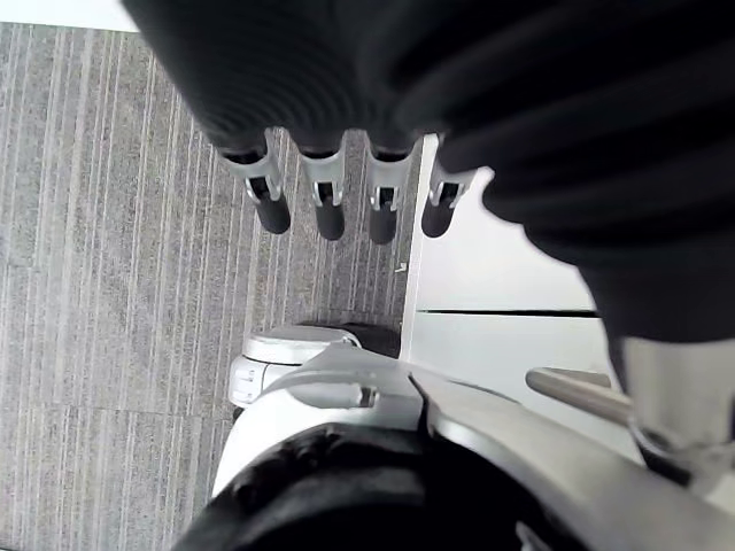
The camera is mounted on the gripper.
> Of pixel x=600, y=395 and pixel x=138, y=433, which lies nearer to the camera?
pixel x=600, y=395
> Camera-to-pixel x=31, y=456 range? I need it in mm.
623
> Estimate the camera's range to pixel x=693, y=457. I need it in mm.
71
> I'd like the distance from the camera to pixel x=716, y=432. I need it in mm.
69
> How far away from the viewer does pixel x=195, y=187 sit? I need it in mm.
644
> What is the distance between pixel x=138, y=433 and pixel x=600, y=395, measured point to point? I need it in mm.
771
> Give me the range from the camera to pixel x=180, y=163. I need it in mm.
642
